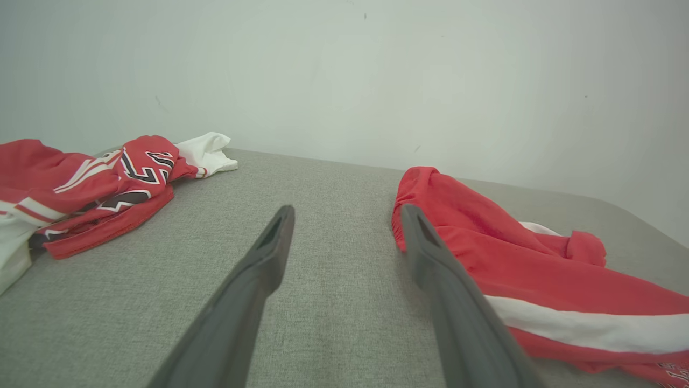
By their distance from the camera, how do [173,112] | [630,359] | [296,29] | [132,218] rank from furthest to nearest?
[173,112], [296,29], [132,218], [630,359]

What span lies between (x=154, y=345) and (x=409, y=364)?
0.166 m

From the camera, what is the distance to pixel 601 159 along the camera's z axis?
0.700 metres

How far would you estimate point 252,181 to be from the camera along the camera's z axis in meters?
0.339

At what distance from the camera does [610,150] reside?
0.689 metres

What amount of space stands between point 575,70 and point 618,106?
0.178m

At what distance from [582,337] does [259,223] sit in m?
0.276

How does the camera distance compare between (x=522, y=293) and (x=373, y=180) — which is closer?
(x=522, y=293)

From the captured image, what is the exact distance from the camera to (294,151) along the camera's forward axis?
611 millimetres

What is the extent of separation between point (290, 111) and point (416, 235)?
537 mm

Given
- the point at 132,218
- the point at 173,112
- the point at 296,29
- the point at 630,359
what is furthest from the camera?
the point at 173,112

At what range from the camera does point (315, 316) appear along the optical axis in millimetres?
194

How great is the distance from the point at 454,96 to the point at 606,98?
40.4 cm

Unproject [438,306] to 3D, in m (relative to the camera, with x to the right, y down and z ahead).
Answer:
(0.024, 0.031, 0.069)

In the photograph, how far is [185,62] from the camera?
0.511 meters

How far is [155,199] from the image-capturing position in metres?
0.257

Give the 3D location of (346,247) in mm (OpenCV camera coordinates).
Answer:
(1, 59, 255)

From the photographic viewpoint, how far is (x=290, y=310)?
19.4 centimetres

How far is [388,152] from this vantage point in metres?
0.636

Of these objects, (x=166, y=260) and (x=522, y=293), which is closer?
(x=522, y=293)

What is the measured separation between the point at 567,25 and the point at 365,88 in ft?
1.496

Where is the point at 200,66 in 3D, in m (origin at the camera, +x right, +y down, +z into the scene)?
(-0.290, -0.240, 0.516)

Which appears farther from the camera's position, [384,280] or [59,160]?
[59,160]
